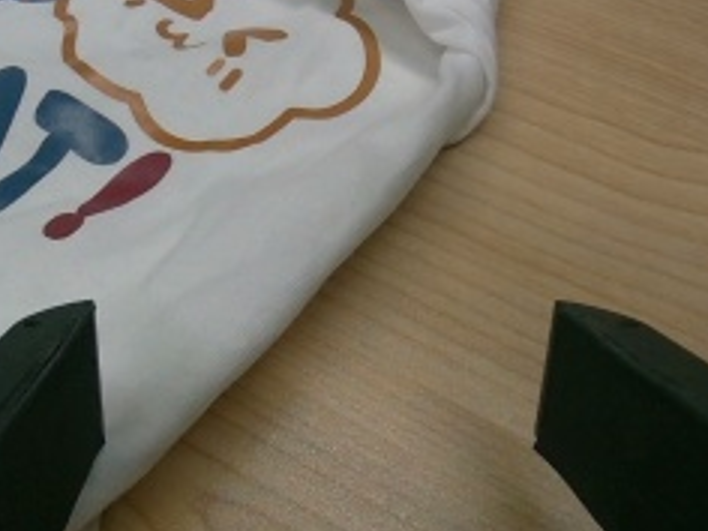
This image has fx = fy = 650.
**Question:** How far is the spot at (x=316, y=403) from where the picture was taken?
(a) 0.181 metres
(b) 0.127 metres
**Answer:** (b)

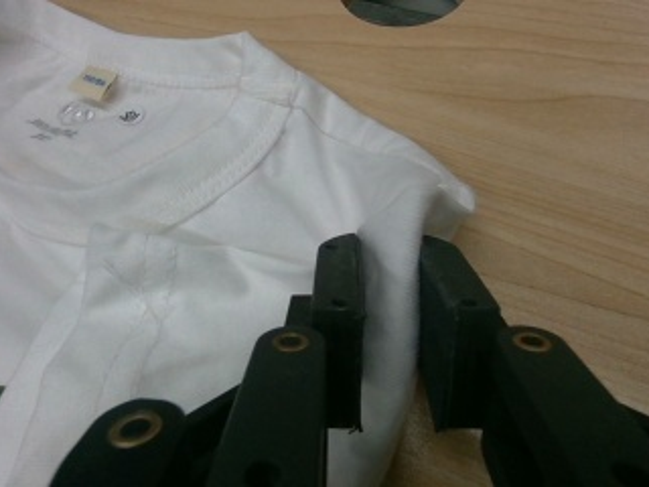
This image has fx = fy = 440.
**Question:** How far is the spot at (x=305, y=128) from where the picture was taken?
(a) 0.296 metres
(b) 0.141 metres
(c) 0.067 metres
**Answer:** (b)

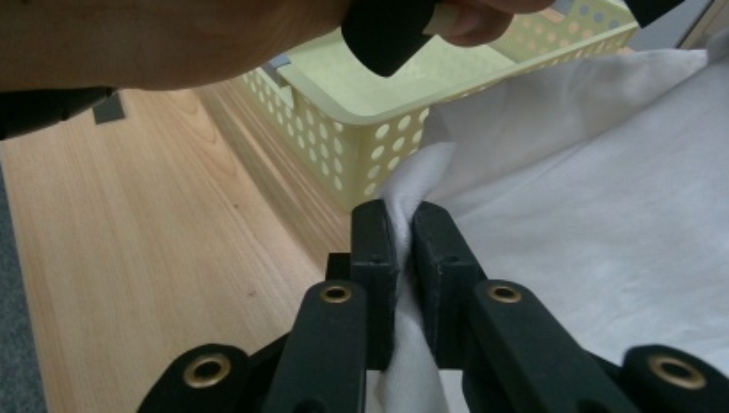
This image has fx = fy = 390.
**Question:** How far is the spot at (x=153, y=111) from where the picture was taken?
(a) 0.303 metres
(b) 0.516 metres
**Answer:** (a)

